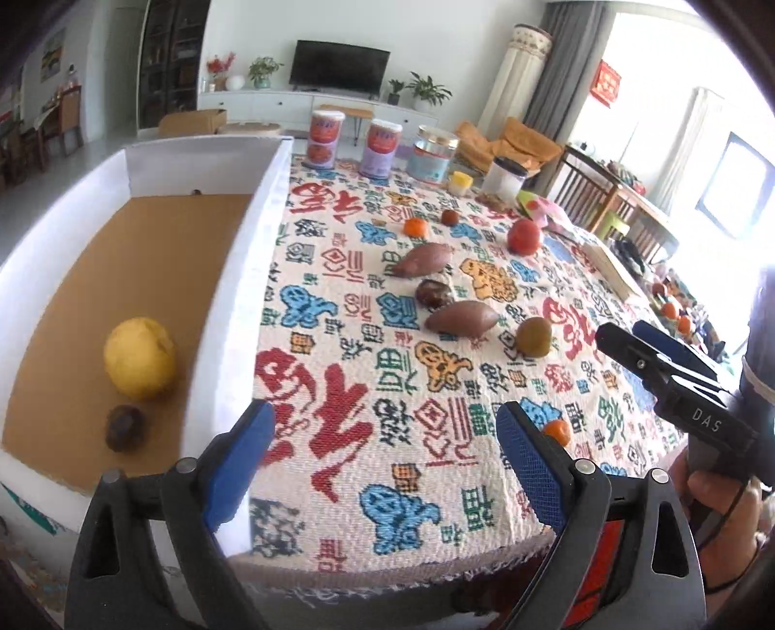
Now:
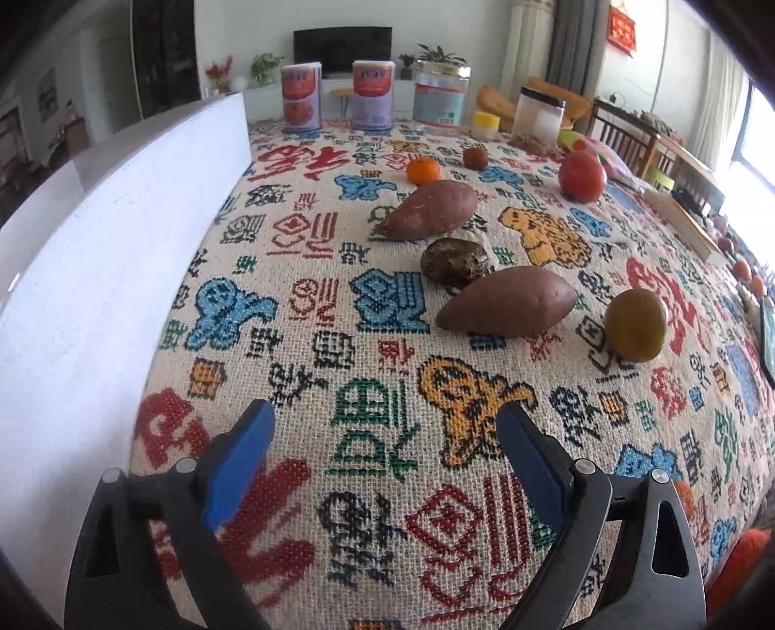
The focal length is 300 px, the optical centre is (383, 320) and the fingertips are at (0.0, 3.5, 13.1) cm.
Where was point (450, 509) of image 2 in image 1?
[432, 409]
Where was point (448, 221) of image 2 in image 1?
[431, 269]
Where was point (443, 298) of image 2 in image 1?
[426, 313]
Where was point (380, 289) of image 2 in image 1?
[393, 304]
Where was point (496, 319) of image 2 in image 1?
[453, 326]
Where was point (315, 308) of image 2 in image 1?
[359, 311]
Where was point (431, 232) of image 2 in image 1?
[420, 274]
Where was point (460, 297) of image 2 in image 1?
[436, 314]
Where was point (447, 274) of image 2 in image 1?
[430, 301]
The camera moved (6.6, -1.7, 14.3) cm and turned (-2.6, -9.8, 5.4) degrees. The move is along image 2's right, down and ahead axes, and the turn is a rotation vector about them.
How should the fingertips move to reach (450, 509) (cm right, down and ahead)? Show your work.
Same point in image 1: (432, 409)
Lens distortion: too large to triangulate
Depth by eye ≈ 10.4 cm
Right of the camera ≈ 2.7 cm
Down from the camera ≈ 7.8 cm
From the fingertips = (right, down, depth) − fingertips = (2.7, 7.8, 10.4) − (0.0, 3.5, 13.1) = (2.7, 4.3, -2.7) cm
Would the fingertips close on that exact spot? no
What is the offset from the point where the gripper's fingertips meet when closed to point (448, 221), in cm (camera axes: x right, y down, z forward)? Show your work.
Same point in image 1: (431, 269)
Lens distortion: too large to triangulate
Depth by eye ≈ 20.2 cm
Right of the camera ≈ 4.6 cm
Down from the camera ≈ -7.1 cm
From the fingertips = (right, down, depth) − fingertips = (4.6, -7.1, 20.2) − (0.0, 3.5, 13.1) = (4.6, -10.6, 7.1) cm
Would the fingertips close on that exact spot? no
